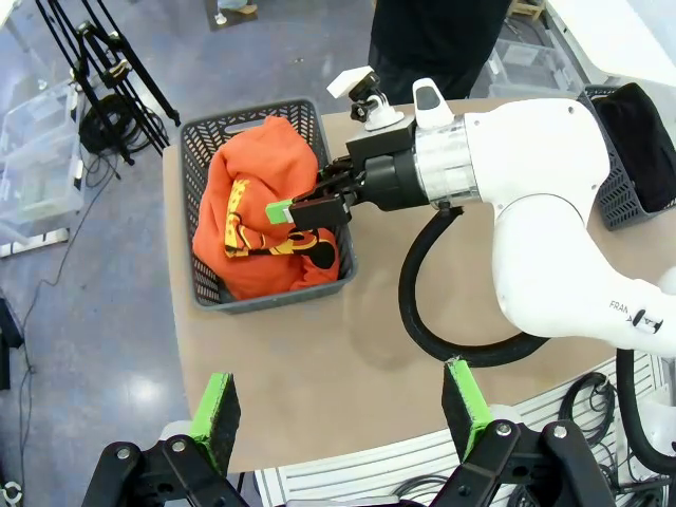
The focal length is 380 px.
depth of pixel x=432, y=416 (cm) = 56.3
pixel x=189, y=18 vs pixel x=453, y=129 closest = pixel x=453, y=129
distance pixel x=432, y=416 to pixel x=452, y=168 (cm) = 42.0
camera-to-pixel x=541, y=135 distance (cm) = 27.3
camera distance pixel x=63, y=444 minus pixel x=612, y=477 (cm) = 59.2
sensor-to-pixel x=452, y=168 distance (cm) = 31.7
3D dist pixel x=541, y=135 to pixel x=189, y=18 (cm) = 240.1
straight-line distance pixel x=453, y=129 to pixel x=612, y=477 (cm) = 94.2
